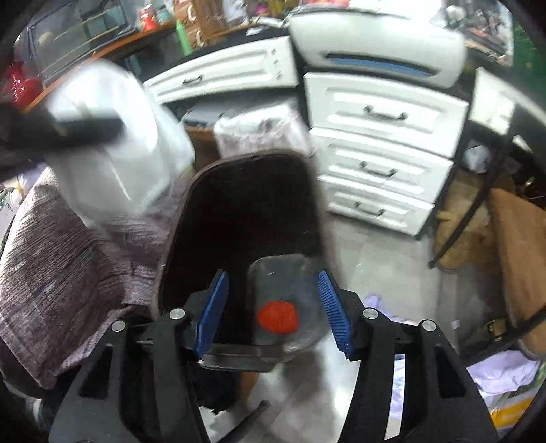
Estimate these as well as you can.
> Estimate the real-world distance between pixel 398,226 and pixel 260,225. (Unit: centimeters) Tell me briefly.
The estimated distance from pixel 260,225 to pixel 398,226 is 54.7cm.
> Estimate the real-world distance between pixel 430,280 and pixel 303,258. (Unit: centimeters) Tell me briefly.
The estimated distance from pixel 303,258 to pixel 430,280 is 54.8cm.
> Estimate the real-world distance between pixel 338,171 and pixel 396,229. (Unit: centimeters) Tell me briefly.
The estimated distance from pixel 396,229 to pixel 338,171 is 33.4cm.
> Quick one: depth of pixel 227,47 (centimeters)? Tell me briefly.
Pixel 227,47 sits 46.9cm from the camera.
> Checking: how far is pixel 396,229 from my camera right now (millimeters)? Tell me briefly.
From where the picture was taken, pixel 396,229 is about 716mm away.
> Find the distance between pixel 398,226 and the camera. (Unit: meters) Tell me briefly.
The distance between the lens and pixel 398,226 is 0.694m.
